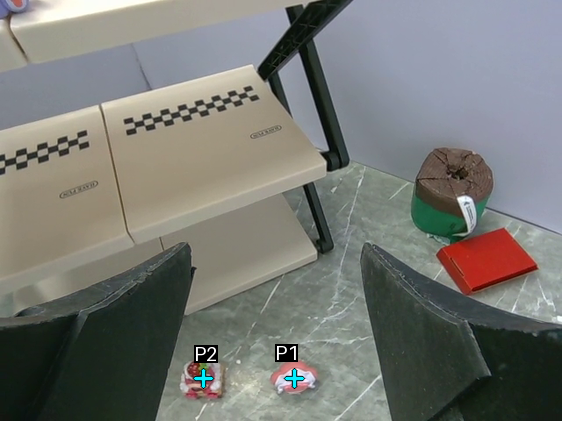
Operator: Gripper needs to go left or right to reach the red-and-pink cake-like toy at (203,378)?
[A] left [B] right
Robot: A
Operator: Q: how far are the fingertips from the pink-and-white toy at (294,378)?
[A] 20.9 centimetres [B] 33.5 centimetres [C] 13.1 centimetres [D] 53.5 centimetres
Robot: B
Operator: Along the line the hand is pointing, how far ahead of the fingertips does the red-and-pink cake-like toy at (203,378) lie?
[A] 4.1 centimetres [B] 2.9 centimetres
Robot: B
